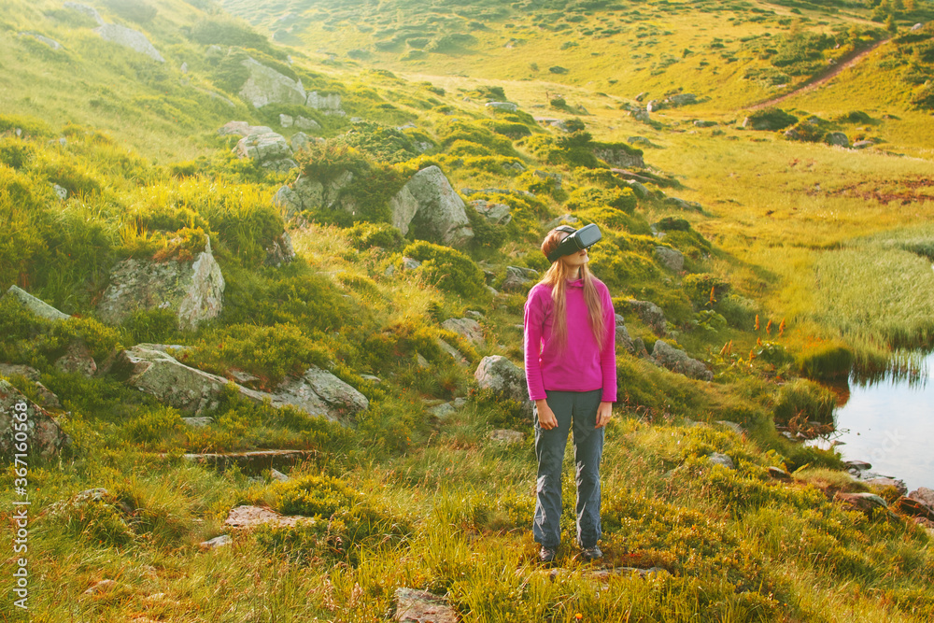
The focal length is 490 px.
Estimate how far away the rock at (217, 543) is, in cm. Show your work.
Endpoints: (200, 547), (231, 536)
True size ≈ 27.7 cm
Size in the image = sqrt((231 - 200)^2 + (547 - 536)^2) = 33 px
Distance from the camera = focal length * true size / size in the image = 490 * 27.7 / 33 = 411.3 cm
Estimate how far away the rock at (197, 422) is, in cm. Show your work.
Endpoints: (182, 420), (213, 419)
True size ≈ 37.3 cm
Size in the image = sqrt((213 - 182)^2 + (420 - 419)^2) = 31 px
Distance from the camera = focal length * true size / size in the image = 490 * 37.3 / 31 = 589.6 cm
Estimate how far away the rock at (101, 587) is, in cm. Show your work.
Endpoints: (85, 594), (114, 580)
True size ≈ 22.3 cm
Size in the image = sqrt((114 - 85)^2 + (594 - 580)^2) = 32 px
Distance from the camera = focal length * true size / size in the image = 490 * 22.3 / 32 = 341.5 cm
